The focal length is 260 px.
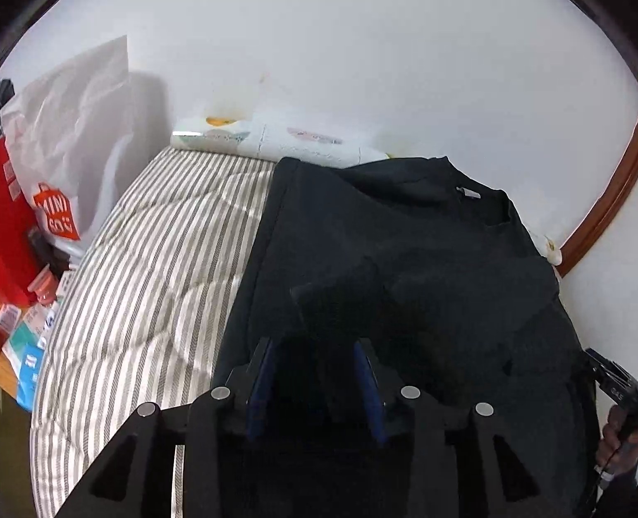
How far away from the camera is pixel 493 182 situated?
1.232 ft

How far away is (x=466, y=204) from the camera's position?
33.3 cm

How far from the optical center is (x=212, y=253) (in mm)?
186

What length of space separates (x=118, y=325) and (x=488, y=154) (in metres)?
0.521

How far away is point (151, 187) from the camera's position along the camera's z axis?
21.2 cm

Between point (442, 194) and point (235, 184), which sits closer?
point (235, 184)

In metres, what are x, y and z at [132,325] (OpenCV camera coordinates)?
(-0.121, 0.041, 0.128)

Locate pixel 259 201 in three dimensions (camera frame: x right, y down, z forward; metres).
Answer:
(-0.059, -0.057, 0.242)

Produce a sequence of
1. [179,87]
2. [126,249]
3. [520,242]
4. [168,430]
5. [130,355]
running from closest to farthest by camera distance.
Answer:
[168,430], [130,355], [126,249], [179,87], [520,242]

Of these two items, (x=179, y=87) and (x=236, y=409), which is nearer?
(x=236, y=409)

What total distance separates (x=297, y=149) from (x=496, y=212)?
13.04 inches

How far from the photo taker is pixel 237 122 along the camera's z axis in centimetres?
27.6

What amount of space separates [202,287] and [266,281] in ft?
0.157

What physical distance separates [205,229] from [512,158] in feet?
1.613

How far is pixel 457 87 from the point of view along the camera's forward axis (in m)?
0.261

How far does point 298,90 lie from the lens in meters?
0.275

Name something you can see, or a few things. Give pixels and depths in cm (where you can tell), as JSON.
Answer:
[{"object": "striped mattress", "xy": [152, 256], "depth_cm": 16.6}, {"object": "white bag", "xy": [70, 158]}]

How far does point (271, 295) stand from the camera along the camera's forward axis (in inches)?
6.00
